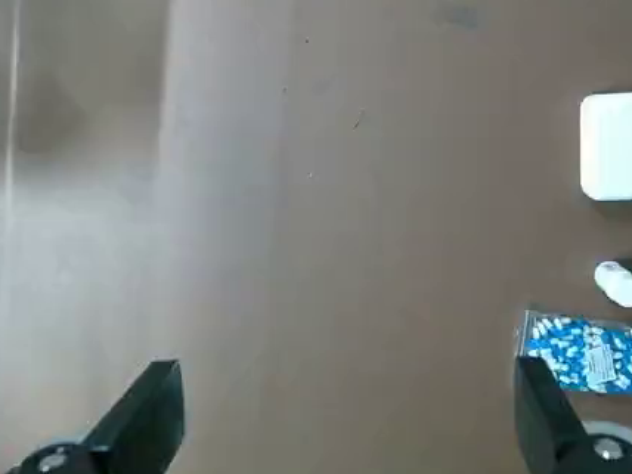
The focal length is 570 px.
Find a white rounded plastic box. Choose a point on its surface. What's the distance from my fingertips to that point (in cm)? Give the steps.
Where the fingertips would meet: pixel (353, 363), depth ≈ 15.6 cm
White rounded plastic box: pixel (619, 146), depth ≈ 57.2 cm
Forward = object depth - fingertip depth = 57.2 - 15.6 = 41.6 cm
Right of the fingertips ≈ 24.4 cm
Down from the fingertips ≈ -7.1 cm
Total distance = sqrt(forward^2 + right^2 + down^2) = sqrt(41.6^2 + 24.4^2 + (-7.1)^2) = 48.7 cm
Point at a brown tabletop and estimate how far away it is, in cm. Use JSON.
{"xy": [355, 251], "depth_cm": 62.6}
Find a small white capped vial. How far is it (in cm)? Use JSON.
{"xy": [619, 282], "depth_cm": 57.7}
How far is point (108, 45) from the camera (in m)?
0.60
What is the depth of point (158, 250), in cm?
63.2
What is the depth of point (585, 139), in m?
0.59
